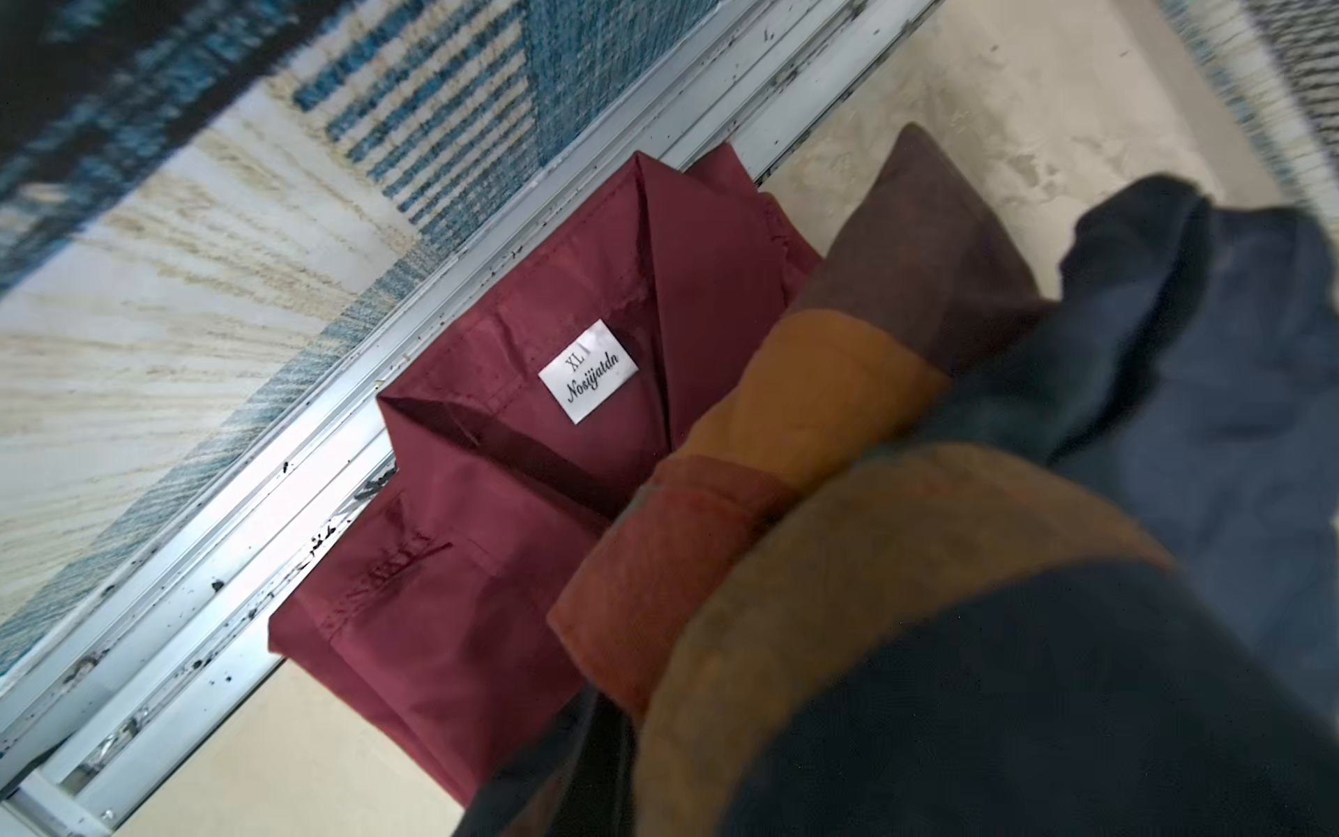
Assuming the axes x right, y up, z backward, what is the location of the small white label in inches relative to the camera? (-0.7, 0.5, -7.0)
